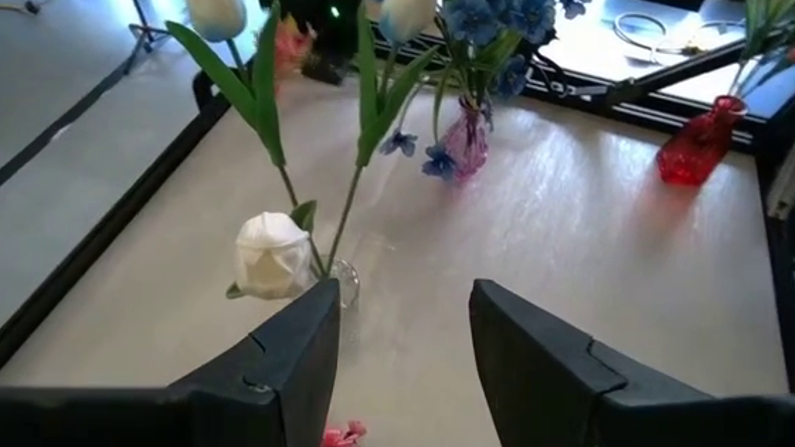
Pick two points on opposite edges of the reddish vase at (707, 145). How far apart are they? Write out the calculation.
True size ≈ 6.0 cm
Opposite edges: (686, 124), (721, 159)
Size in the image = √((721 − 686)² + (159 − 124)²) = 49 px
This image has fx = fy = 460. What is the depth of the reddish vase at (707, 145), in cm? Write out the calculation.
Distance = focal length × true size ÷ size in the image = 460 × 6.0 ÷ 49 = 56.3 cm
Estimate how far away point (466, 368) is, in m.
0.45
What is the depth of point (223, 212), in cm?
55.1
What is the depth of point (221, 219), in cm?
54.5
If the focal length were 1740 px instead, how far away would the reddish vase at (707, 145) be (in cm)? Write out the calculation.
Distance = focal length × true size ÷ size in the image = 1740 × 6.0 ÷ 49 = 213.1 cm
